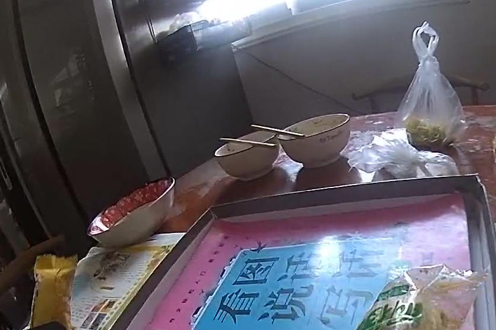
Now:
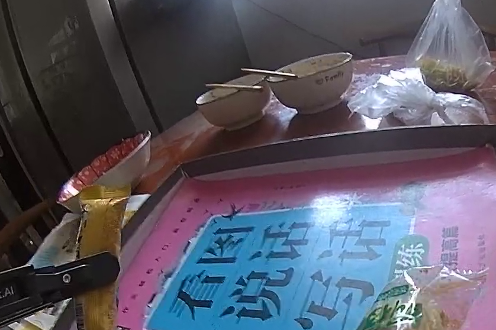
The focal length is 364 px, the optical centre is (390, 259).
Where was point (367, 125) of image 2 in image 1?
[364, 178]
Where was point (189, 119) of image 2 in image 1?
[203, 167]
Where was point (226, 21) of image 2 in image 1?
[229, 74]
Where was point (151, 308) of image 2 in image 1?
[196, 318]
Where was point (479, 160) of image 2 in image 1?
[450, 203]
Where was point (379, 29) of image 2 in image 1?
[370, 83]
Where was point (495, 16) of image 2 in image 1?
[477, 67]
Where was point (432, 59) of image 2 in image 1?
[417, 118]
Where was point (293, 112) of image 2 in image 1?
[300, 166]
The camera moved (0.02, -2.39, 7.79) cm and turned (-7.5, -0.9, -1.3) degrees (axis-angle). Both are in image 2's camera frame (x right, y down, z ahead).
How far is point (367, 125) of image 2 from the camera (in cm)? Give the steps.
In image 1: (364, 178)
Lens distortion: too large to triangulate
Estimated depth ≈ 37.8 cm
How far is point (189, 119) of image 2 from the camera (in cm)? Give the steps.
In image 1: (203, 167)
Lens distortion: too large to triangulate
Estimated depth ≈ 59.0 cm
